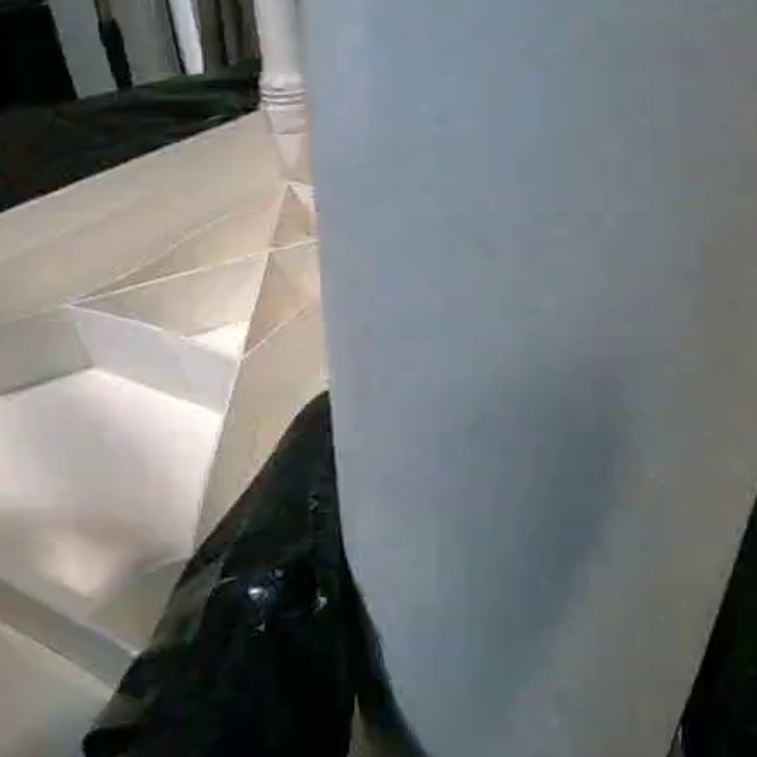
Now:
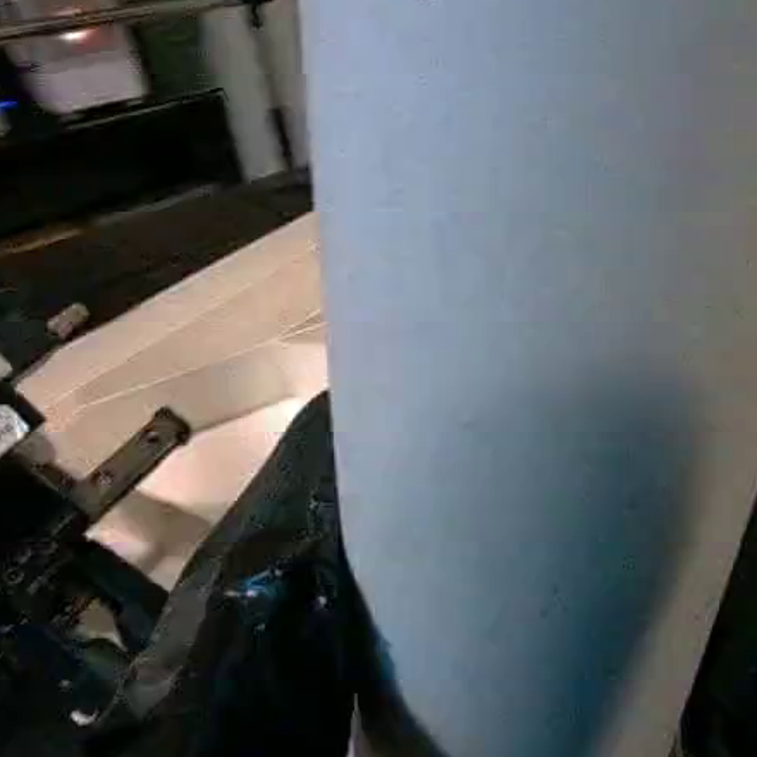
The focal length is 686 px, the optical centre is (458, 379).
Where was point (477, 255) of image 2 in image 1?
moved
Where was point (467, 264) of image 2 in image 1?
moved
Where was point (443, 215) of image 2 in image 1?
moved
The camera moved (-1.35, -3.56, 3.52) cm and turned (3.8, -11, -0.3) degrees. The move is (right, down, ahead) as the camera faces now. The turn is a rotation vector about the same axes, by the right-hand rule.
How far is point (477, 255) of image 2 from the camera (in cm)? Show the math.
Match in image 1: it moved, so can't triangulate
Depth ≈ 4.7 cm
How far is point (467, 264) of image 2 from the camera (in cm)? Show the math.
Match in image 1: it moved, so can't triangulate
Depth ≈ 4.7 cm
